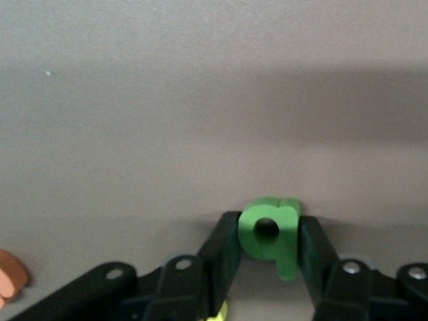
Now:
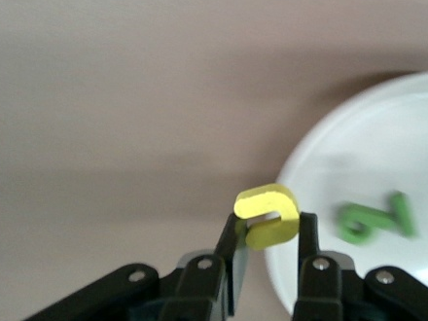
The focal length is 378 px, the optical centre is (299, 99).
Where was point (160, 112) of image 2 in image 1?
[348, 171]
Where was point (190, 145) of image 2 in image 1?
[386, 220]
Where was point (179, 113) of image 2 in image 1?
[375, 173]
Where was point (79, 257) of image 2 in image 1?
out of view
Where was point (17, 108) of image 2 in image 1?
[149, 164]
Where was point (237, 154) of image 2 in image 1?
out of view
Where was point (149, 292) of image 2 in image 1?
on the gripper
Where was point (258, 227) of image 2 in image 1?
moved
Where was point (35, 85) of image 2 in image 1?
[175, 132]
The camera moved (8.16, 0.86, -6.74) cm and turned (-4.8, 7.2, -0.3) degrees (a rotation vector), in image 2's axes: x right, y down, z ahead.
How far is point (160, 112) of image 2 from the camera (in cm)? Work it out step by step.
In image 1: (348, 171)
Lens distortion: small
Without the rotation = (348, 171) rotated by (4.8, -7.2, 0.3) degrees = (300, 138)
Shift in x = 300 - 160 = 140 px
Pixels from centre = 300 - 299 = 1 px
Depth = (focal length * move right - pixels from centre * move ahead) / shift = (378 * 8.16 - 1 * (-6.74)) / 140 = (3084.48 - (-6.74)) / 140 = 3091.22 / 140 = 22.1 cm
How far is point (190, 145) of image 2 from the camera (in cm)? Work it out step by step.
In image 1: (386, 220)
Lens distortion: small
Without the rotation = (386, 220) rotated by (4.8, -7.2, 0.3) degrees = (335, 184)
Shift in x = 335 - 190 = 145 px
Pixels from centre = 335 - 299 = 36 px
Depth = (focal length * move right - pixels from centre * move ahead) / shift = (378 * 8.16 - 36 * (-6.74)) / 145 = (3084.48 - (-242.64)) / 145 = 3327.12 / 145 = 22.9 cm
